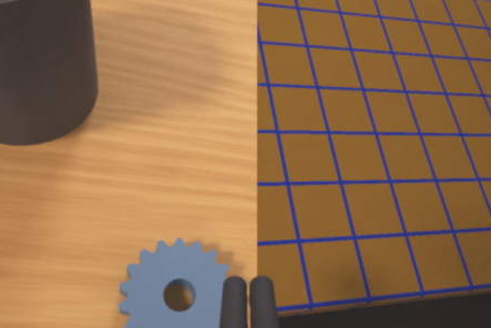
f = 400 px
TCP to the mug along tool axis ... 0.071 m
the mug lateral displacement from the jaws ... 0.096 m left
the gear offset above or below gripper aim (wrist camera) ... 0.043 m down
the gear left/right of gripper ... left
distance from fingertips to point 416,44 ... 0.309 m
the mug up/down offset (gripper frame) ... 0.068 m up
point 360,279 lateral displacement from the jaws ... 0.070 m right
